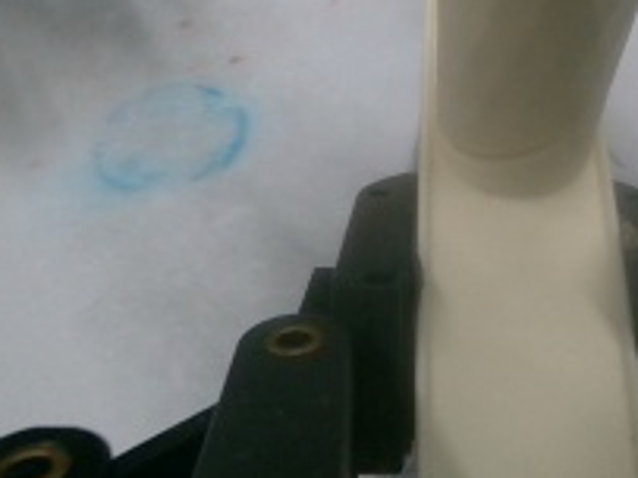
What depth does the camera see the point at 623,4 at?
Around 0.075 metres
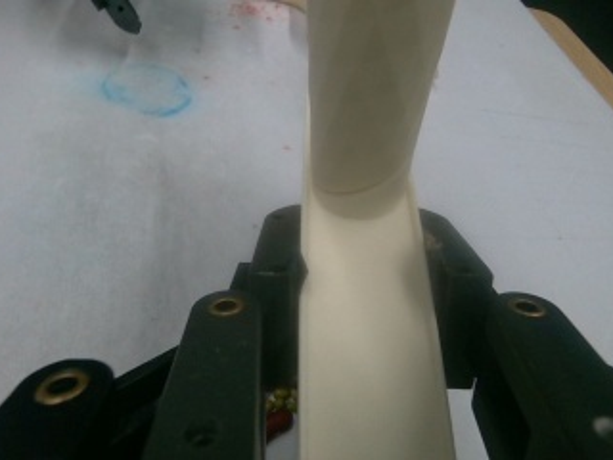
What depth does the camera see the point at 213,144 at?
Around 0.224 metres
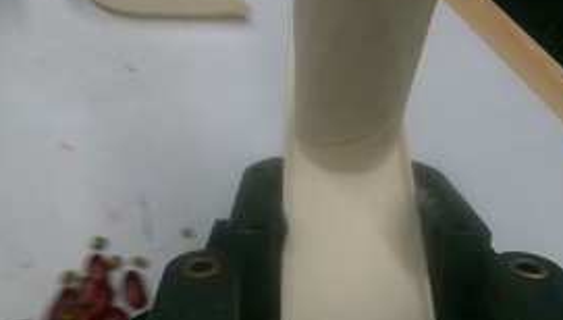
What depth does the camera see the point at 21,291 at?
Around 0.165 metres
